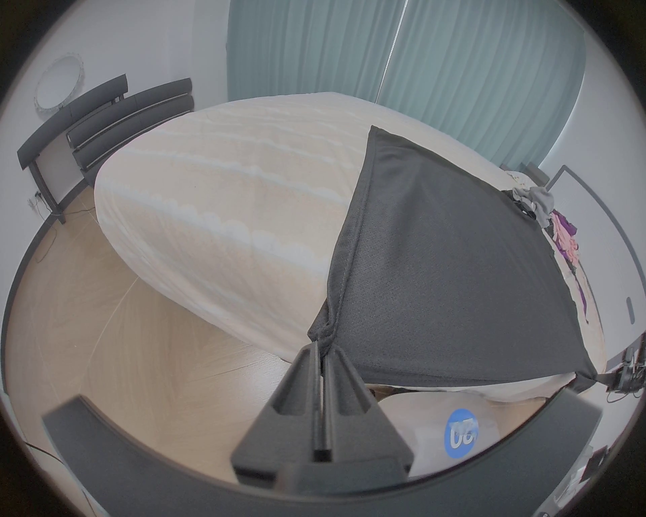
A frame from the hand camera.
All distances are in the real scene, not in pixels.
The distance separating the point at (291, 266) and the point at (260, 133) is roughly 24.3 centimeters.
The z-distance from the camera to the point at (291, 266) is 12.7 centimeters.
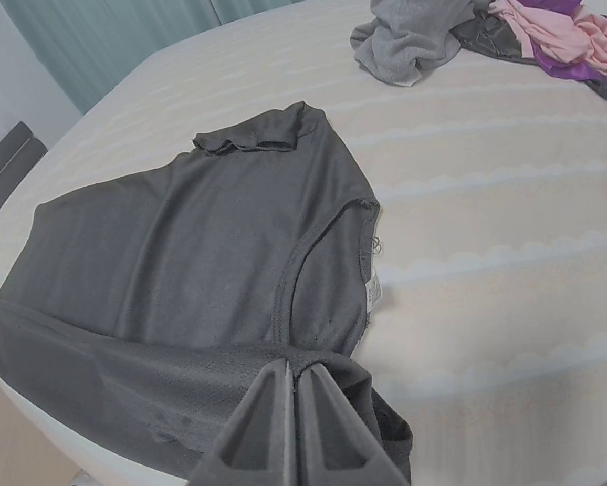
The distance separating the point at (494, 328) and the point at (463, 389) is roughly 4.3 centimeters.
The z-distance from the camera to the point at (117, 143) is 46.6 centimeters.
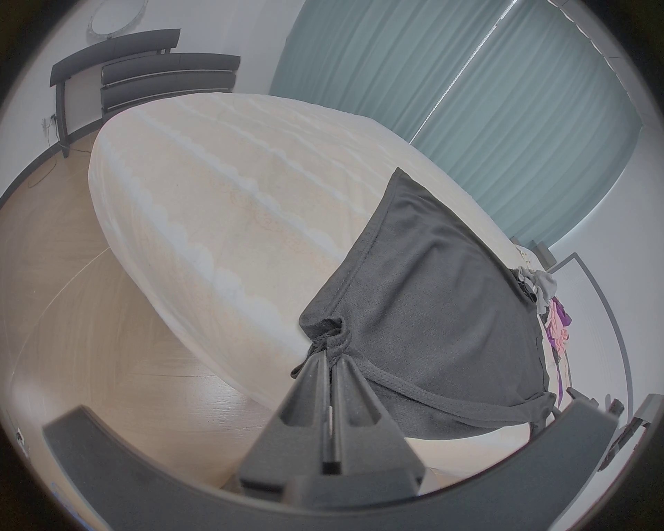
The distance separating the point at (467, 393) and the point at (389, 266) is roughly 14.4 centimeters.
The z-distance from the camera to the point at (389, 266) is 16.2 centimeters.
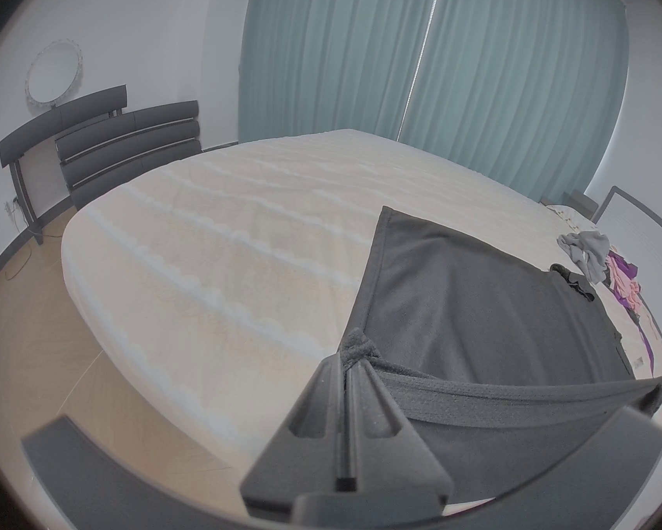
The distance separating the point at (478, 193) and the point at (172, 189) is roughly 84.1 centimeters.
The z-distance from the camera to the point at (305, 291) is 18.2 centimeters.
